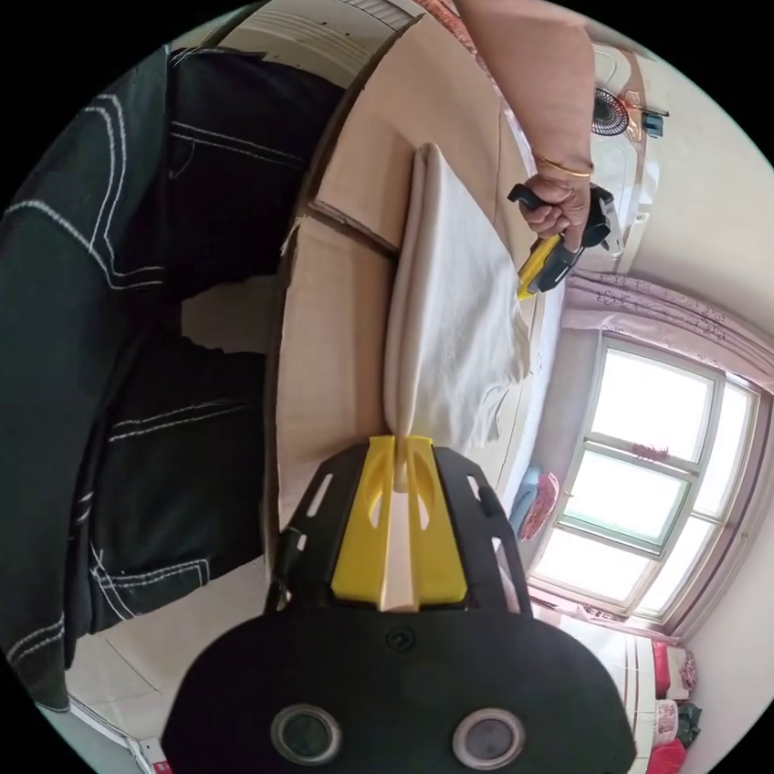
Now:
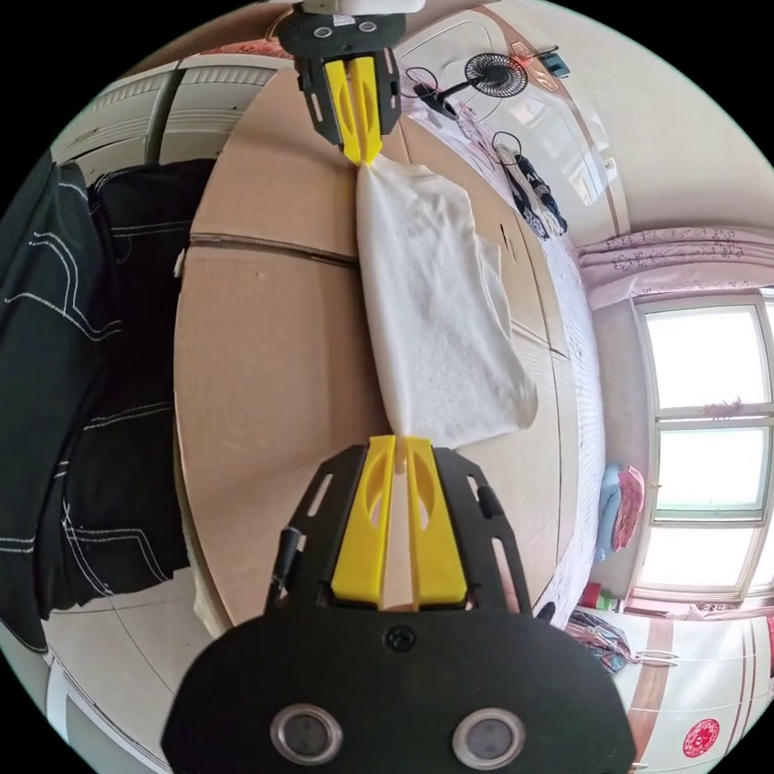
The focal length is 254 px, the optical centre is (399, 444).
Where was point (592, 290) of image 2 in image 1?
[568, 310]
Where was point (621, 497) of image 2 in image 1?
[535, 497]
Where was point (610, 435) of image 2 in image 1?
[538, 441]
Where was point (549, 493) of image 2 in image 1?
[497, 473]
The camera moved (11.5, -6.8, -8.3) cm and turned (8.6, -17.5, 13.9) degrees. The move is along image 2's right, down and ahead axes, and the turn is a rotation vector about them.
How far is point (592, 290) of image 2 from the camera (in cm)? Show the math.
Match in image 1: (568, 310)
Lens distortion: too large to triangulate
Depth ≈ 232.0 cm
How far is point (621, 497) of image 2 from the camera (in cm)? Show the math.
Match in image 1: (535, 497)
Lens distortion: too large to triangulate
Depth ≈ 223.9 cm
